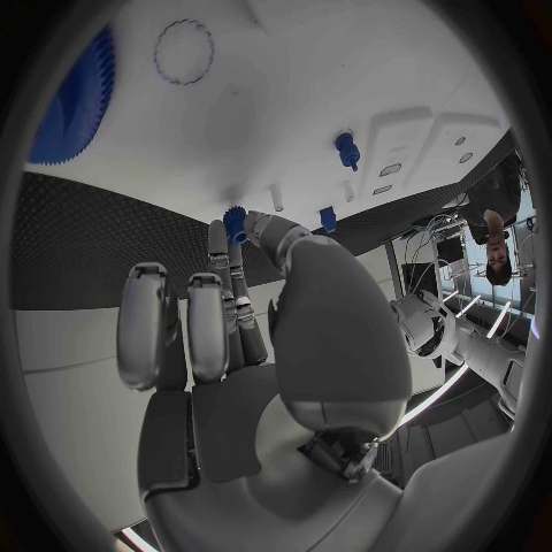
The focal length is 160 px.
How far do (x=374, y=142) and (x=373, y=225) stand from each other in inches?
13.05

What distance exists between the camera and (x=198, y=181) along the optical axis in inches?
3.82

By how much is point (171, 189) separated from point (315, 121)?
4.14 inches

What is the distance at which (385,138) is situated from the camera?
81 mm

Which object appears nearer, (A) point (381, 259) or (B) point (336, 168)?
(B) point (336, 168)

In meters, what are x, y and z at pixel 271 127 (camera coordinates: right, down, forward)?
(0.000, -0.070, 0.076)

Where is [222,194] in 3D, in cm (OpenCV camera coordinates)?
(-4.1, -5.5, 12.0)

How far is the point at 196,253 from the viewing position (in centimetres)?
23.5

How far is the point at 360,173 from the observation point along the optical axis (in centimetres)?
13.0

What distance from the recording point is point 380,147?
9.0 cm

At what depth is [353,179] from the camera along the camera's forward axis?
14.2cm

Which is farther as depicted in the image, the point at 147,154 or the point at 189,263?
the point at 189,263

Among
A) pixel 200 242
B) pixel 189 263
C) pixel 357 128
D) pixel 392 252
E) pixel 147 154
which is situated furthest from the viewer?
pixel 392 252

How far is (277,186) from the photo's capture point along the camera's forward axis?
13.2 cm

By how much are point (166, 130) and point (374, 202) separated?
258 mm

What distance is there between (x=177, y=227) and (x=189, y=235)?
0.03 meters

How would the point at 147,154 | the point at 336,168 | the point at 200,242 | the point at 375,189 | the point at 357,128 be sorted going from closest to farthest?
the point at 147,154 < the point at 357,128 < the point at 336,168 < the point at 375,189 < the point at 200,242

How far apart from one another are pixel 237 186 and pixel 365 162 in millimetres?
119

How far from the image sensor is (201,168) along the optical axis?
8.8 centimetres

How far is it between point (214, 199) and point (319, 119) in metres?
0.10

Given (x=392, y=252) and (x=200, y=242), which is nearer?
(x=200, y=242)

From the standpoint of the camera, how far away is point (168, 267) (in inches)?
9.79

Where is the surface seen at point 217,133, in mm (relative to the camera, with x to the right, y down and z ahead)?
(-30, -64, 70)
